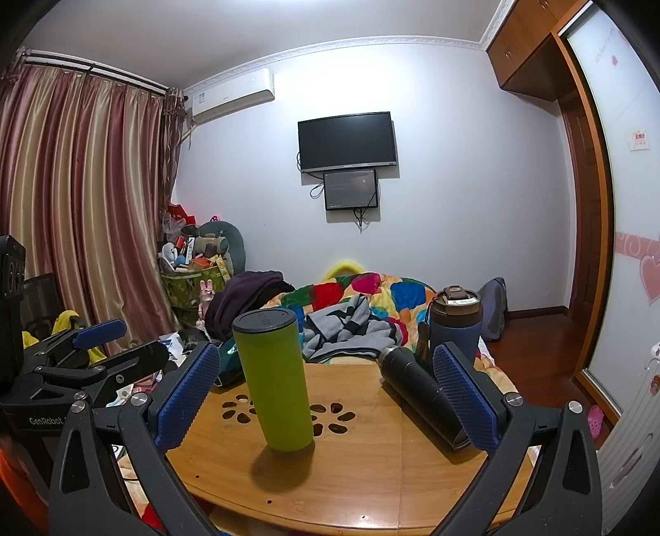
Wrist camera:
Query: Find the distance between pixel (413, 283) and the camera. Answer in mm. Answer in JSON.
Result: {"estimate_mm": 1081}
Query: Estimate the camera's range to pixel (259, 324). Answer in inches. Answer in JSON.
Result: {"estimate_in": 9.1}
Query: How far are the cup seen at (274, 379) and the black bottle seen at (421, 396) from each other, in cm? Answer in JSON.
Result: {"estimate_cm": 19.2}
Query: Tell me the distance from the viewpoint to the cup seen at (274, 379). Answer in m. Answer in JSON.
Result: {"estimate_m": 0.227}
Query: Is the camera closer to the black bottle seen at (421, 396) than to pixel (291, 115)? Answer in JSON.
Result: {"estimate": true}
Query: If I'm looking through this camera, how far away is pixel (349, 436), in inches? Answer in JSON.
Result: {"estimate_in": 11.2}
